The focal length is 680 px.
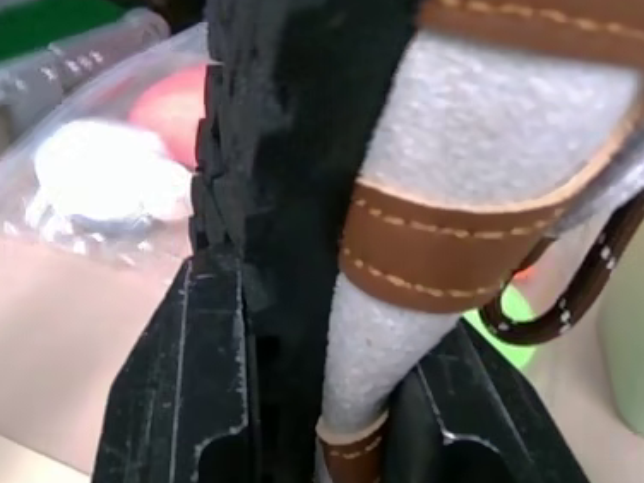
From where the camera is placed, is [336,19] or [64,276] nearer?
[336,19]

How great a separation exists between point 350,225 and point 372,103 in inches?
0.45

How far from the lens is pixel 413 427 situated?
0.224 feet

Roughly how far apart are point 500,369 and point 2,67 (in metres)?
0.441

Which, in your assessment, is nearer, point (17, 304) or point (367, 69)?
point (367, 69)

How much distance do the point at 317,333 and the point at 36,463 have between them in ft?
0.922

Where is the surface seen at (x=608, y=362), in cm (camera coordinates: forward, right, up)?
(38.4, 15.4, -6.5)

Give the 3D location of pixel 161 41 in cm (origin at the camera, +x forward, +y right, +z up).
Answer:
(50.8, -12.2, 15.3)

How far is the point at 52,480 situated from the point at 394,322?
0.928ft

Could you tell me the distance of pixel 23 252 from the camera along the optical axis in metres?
0.400

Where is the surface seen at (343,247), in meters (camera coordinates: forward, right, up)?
(0.062, 0.002, -0.001)

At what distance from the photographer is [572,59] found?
5.5 cm

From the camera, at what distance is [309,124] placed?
65 millimetres

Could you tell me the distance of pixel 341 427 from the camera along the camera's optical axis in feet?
0.241

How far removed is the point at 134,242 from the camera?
15.74 inches

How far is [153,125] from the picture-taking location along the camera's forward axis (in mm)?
448

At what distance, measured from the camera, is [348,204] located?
0.063 metres

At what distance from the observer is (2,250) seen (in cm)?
39.8

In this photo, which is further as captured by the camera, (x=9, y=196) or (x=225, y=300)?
(x=9, y=196)

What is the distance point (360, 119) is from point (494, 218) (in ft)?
0.049

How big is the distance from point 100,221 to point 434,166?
0.360 m
